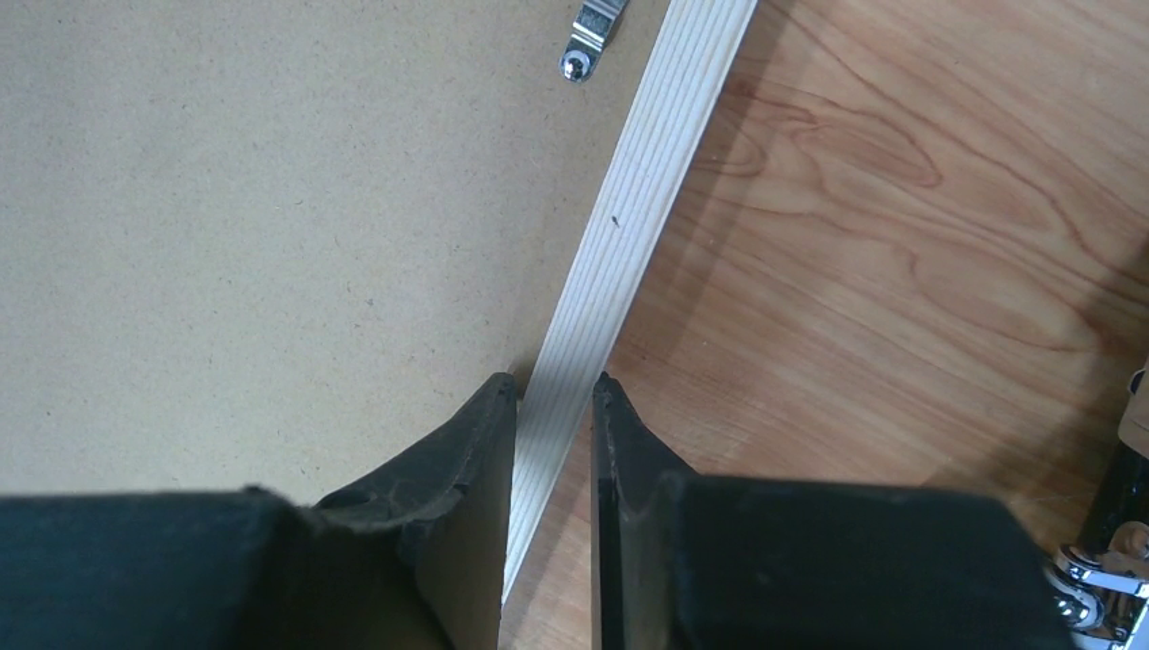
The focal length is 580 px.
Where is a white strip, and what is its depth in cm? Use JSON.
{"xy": [703, 26], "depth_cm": 12.3}
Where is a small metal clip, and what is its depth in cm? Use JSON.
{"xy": [588, 44], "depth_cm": 13.2}
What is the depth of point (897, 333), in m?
0.138
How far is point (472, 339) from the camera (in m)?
0.162
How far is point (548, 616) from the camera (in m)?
0.187
